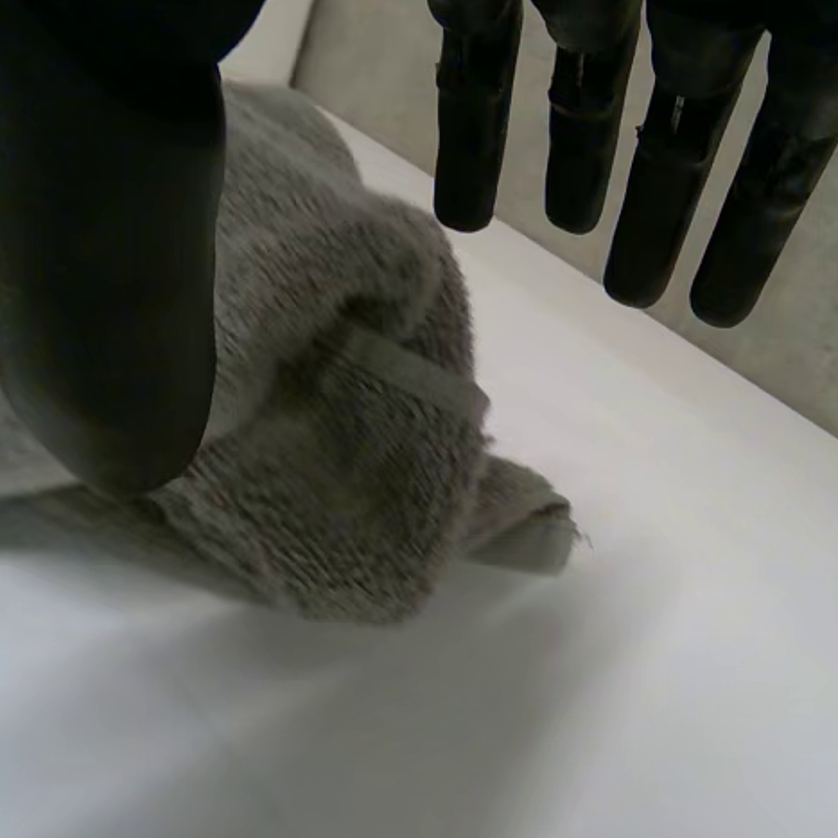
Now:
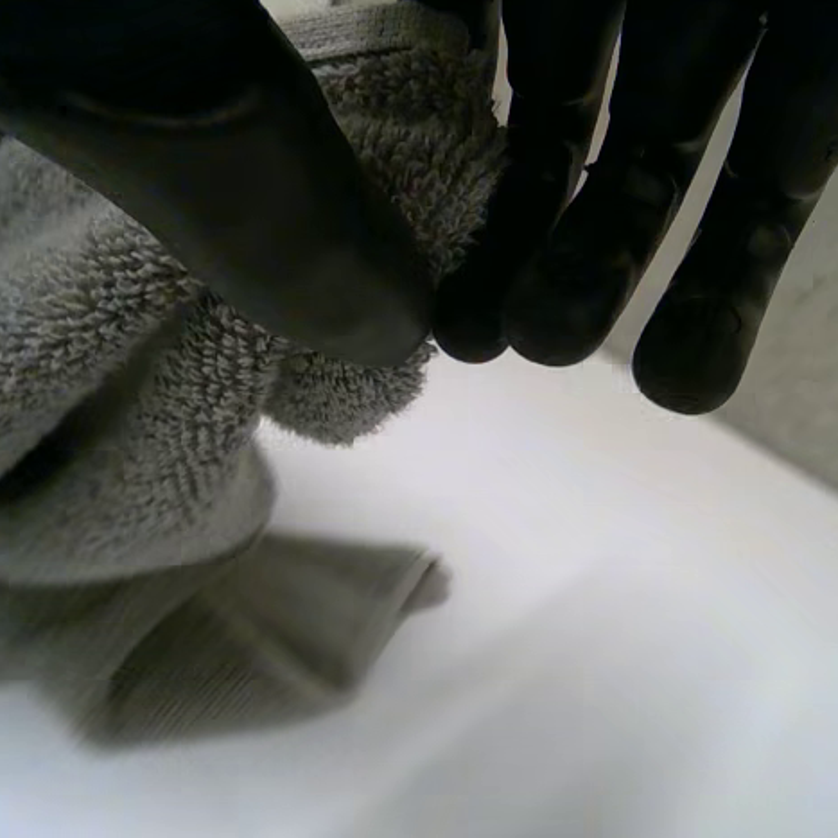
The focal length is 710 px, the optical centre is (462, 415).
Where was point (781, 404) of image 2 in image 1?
[835, 368]
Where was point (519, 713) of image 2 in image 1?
[614, 679]
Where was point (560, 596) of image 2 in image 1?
[637, 539]
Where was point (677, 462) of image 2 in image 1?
[729, 415]
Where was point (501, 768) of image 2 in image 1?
[604, 754]
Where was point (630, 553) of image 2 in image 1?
[704, 502]
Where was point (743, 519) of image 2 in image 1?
[810, 483]
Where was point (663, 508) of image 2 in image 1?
[727, 459]
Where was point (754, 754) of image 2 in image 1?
out of view
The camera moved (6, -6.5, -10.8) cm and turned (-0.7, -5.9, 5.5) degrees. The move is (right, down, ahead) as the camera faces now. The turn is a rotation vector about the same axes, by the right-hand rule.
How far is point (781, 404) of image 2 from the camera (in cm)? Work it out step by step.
In image 1: (835, 368)
Lens distortion: small
Without the rotation = (835, 368) rotated by (0.7, 5.9, -5.5) degrees = (927, 315)
Parallax in x = 927 - 781 = 146 px
Pixels from centre = 927 - 462 = 465 px
Depth = (focal length * move right - pixels from centre * move ahead) / parallax = (710 * 6 - 465 * (-10.8)) / 146 = (4260 - (-5022)) / 146 = 9282 / 146 = 63.6 cm
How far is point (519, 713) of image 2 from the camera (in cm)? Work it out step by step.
In image 1: (614, 679)
Lens distortion: small
Without the rotation = (614, 679) rotated by (0.7, 5.9, -5.5) degrees = (717, 657)
Parallax in x = 717 - 519 = 198 px
Pixels from centre = 717 - 462 = 255 px
Depth = (focal length * move right - pixels from centre * move ahead) / parallax = (710 * 6 - 255 * (-10.8)) / 198 = (4260 - (-2754)) / 198 = 7014 / 198 = 35.4 cm
